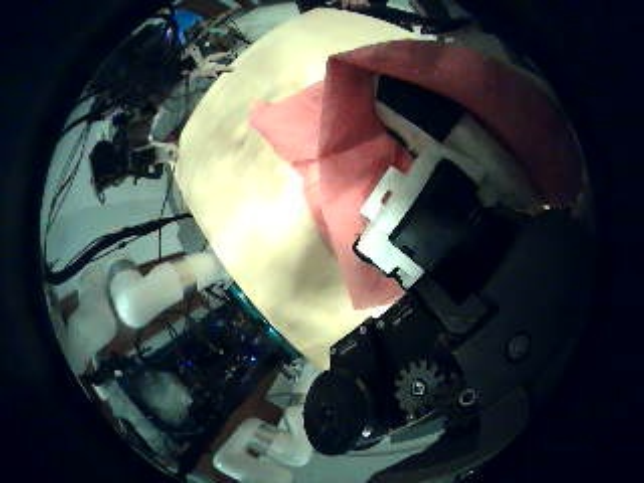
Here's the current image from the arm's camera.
Q1. Which object has the greater depth, the spot at 280,323 or the spot at 329,262?
A1. spot at 280,323

Q2. Between the spot at 327,274 and the spot at 244,206, how far is it, in cm? Digits only.
A2. 21.4

Q3. I need to know if the spot at 214,141 is closer than 50 cm to the camera. Answer yes or no.
A3. Yes

Q4. From the camera, how far is the spot at 329,306, in cm? Digits only.
A4. 27.9

Q5. Less than 52 cm from the camera: is that where the spot at 327,274 is? Answer yes or no.
A5. Yes

Q6. Would you say the spot at 302,248 sits under 60 cm away from the camera? Answer yes or no.
A6. Yes

Q7. For the log: distance between the spot at 329,306 and the spot at 280,323, in cm? Digits only.
A7. 13.9

